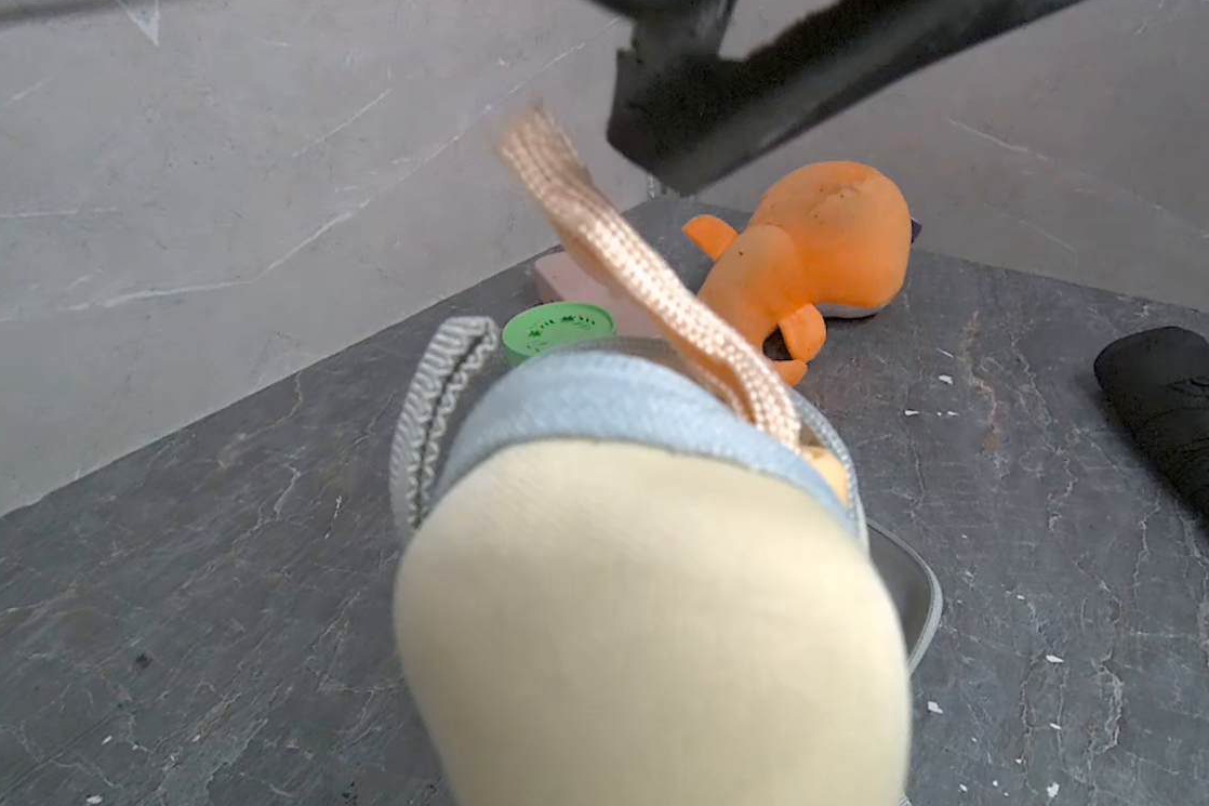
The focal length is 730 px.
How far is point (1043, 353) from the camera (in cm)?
49.4
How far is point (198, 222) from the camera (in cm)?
46.3
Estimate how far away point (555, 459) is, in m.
0.060
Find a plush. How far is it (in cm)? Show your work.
Pixel: (814, 262)
Edges: (762, 200), (864, 316)
Size in pixels = sqrt((864 - 762)**2 + (316 - 200)**2) = 154 px
Actual size ~ 10.4 cm
Depth = focal length * actual size / size in pixels = 730 * 10.4 / 154 = 49.3 cm
